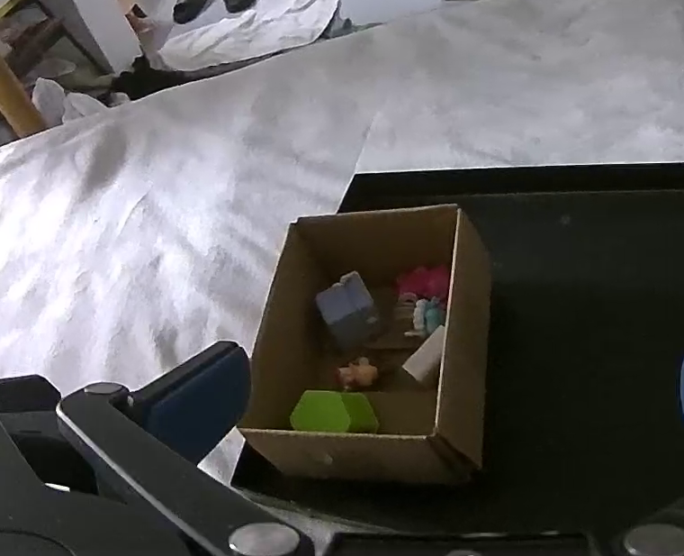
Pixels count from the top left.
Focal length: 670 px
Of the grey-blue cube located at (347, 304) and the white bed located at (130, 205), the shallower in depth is the grey-blue cube.
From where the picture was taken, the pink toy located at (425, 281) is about 0.52 meters away.
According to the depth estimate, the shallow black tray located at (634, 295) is 0.47 meters from the camera.
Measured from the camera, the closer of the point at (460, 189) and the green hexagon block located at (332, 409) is the green hexagon block located at (332, 409).
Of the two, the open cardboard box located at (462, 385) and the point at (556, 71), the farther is the point at (556, 71).
